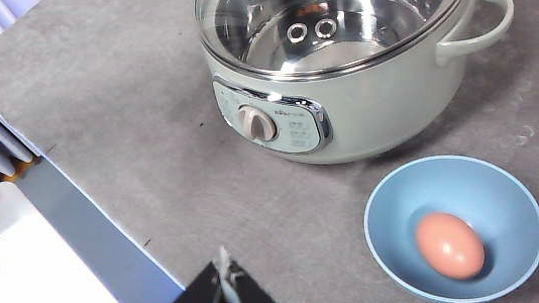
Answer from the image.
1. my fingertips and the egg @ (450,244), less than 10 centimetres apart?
no
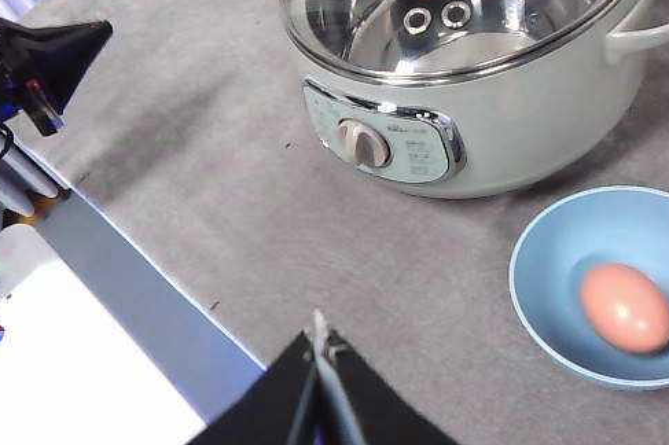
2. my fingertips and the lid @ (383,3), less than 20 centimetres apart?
no
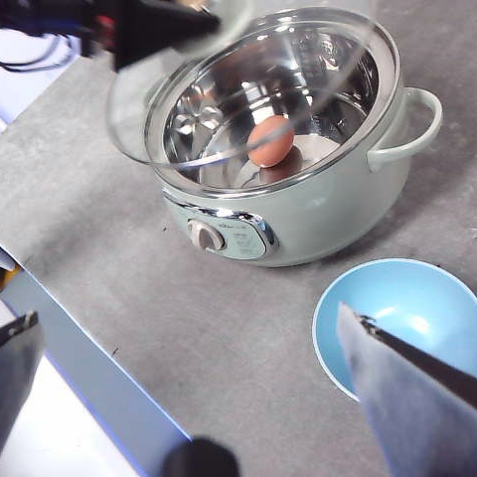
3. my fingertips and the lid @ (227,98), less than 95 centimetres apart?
yes
